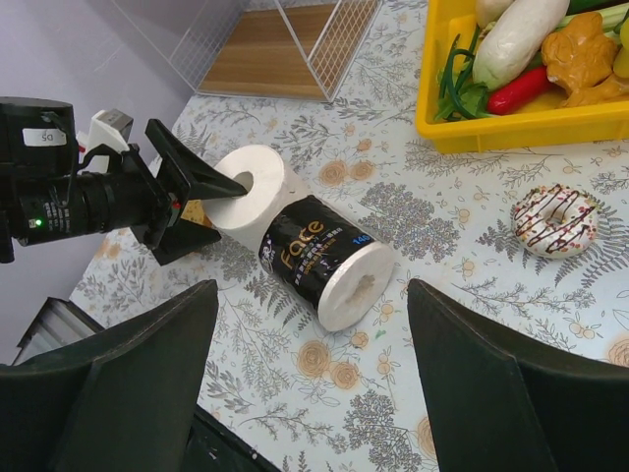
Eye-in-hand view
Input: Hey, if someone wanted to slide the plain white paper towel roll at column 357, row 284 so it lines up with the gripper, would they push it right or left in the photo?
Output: left
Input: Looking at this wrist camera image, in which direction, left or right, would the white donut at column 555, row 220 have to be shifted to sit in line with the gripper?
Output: left
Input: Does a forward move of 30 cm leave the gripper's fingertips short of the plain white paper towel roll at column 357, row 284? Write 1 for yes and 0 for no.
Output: 0
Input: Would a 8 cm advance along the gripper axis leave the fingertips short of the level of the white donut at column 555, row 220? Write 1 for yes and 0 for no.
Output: 1
